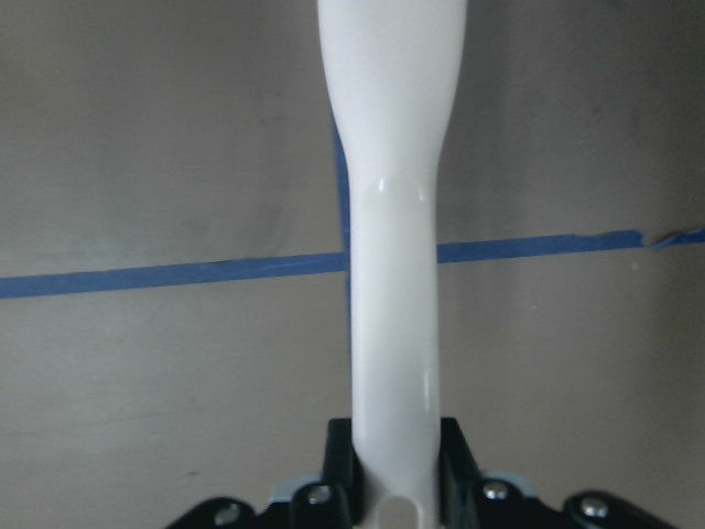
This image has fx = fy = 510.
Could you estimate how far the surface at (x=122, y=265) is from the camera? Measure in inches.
Approx. 9.4 in
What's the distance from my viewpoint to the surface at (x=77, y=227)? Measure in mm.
Approx. 231 mm
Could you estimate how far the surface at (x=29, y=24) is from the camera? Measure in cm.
Approx. 20.9 cm
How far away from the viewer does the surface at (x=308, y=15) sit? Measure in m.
Approx. 0.222 m
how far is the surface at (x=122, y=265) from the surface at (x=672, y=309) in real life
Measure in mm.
Approx. 290 mm
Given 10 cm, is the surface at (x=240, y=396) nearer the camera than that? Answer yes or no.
No
